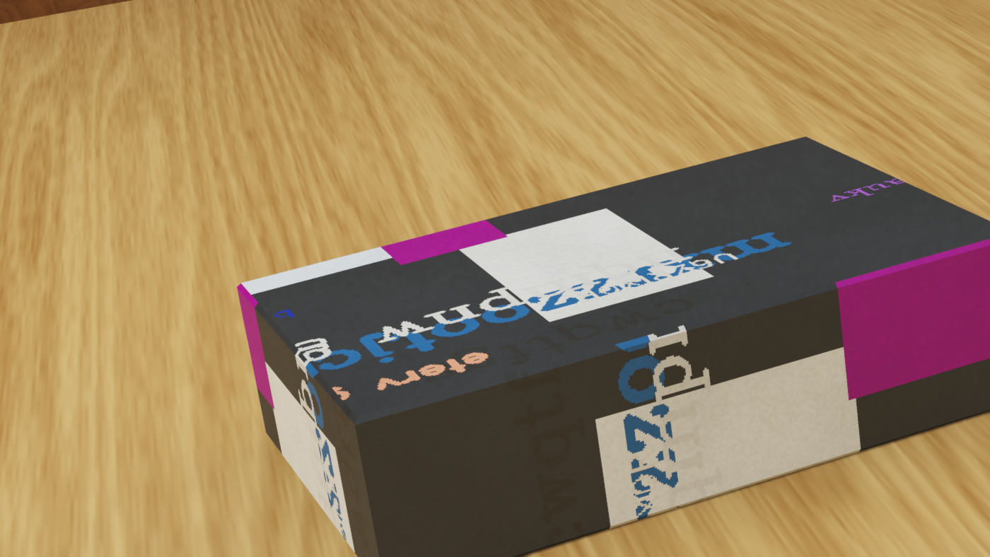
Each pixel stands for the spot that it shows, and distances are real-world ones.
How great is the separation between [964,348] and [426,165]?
0.22 metres

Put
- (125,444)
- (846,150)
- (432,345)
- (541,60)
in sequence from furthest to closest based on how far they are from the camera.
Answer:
(541,60)
(846,150)
(125,444)
(432,345)

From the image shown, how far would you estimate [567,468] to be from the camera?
1.142ft

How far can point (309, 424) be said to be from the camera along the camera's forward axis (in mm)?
368

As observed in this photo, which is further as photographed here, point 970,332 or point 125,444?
point 125,444

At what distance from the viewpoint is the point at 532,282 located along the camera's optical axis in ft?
1.24

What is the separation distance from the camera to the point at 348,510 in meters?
0.35

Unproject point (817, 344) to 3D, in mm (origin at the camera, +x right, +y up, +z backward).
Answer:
(53, -11, -358)

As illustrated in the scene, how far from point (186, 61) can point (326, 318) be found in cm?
35.1

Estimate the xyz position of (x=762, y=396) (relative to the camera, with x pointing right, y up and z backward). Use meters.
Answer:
(0.044, -0.019, -0.357)

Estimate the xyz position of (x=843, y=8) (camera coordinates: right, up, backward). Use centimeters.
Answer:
(10.5, 8.1, -64.9)

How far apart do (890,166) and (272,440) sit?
177 mm

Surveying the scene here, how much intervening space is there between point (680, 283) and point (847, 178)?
0.182ft

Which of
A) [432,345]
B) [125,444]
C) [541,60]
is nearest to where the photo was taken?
[432,345]

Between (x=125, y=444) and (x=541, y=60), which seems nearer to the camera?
(x=125, y=444)

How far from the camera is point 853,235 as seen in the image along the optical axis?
1.234ft

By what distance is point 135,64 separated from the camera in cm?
71.6

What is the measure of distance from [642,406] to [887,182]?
80 mm

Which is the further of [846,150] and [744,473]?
[846,150]

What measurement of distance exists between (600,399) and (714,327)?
0.02 metres

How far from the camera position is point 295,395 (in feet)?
1.22

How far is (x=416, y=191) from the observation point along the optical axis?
542 mm

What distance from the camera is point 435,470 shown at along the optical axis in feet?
1.11
